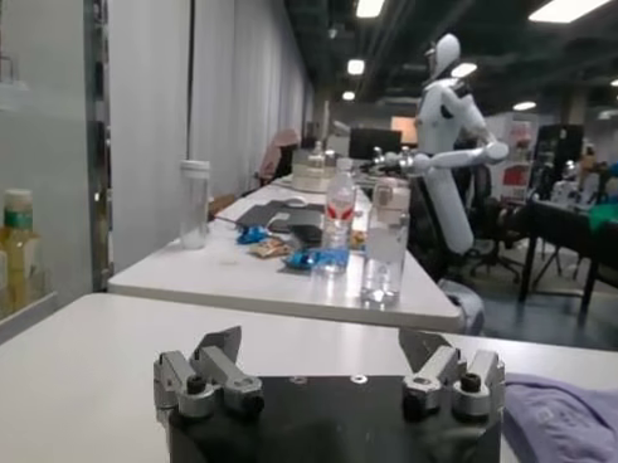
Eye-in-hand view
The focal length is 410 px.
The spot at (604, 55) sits 5.6 metres from the camera.
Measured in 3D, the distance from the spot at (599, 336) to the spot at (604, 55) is 4.7 metres.
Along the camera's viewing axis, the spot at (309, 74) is 6.2 metres out.
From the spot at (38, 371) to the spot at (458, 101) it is 2.0 metres.
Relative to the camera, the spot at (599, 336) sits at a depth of 2.6 metres.
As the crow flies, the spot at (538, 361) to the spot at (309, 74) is 6.2 metres.
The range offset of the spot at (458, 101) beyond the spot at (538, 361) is 1.4 metres.
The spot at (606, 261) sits 2.2 metres from the camera.
